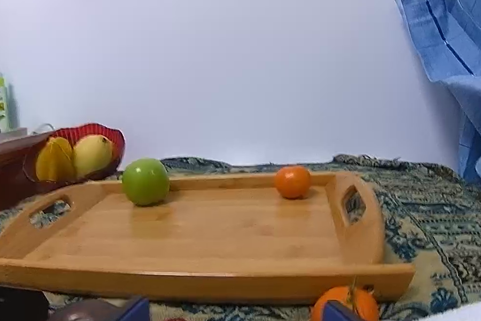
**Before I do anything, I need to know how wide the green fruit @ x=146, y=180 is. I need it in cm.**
5.7

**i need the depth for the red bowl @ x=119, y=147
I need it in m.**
0.696

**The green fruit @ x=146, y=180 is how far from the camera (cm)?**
42.0

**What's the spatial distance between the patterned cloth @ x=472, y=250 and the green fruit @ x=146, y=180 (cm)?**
36.0

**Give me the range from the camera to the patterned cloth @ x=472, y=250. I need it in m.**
0.282

